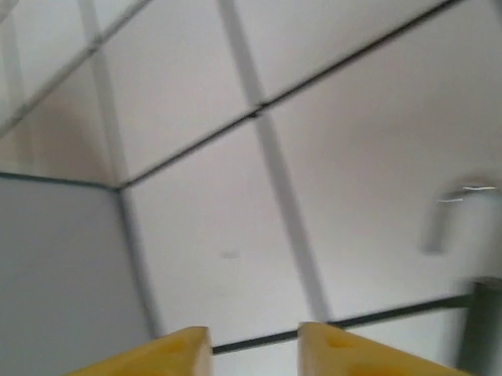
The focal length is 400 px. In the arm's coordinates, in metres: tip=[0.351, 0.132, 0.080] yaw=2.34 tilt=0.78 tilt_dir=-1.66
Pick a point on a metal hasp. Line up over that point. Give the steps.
Metal hasp: pixel (492, 284)
Going straight down, the gripper lands at: (357, 301)
Gap right in the picture ≈ 0.046 m
Gap up in the picture ≈ 0.009 m
Picture right, in the arm's axes = (cos(yaw), sin(yaw)) = (cos(2.34), sin(2.34)) = (-0.696, 0.718)
Picture up, in the arm's axes = (-sin(yaw), cos(yaw)) = (-0.718, -0.696)
Move = gap right × picture right + gap up × picture up = 0.046 × (-0.696, 0.718) + 0.009 × (-0.718, -0.696) = (-0.038, 0.027) m
New position = tip + move = (0.351, 0.132) + (-0.038, 0.027) = (0.313, 0.159) m
Length of the move = √((-0.038)² + 0.027²) = 0.047 m
Lined up before the move (within 0.02 m)? 0.047 ≥ 0.02, so no
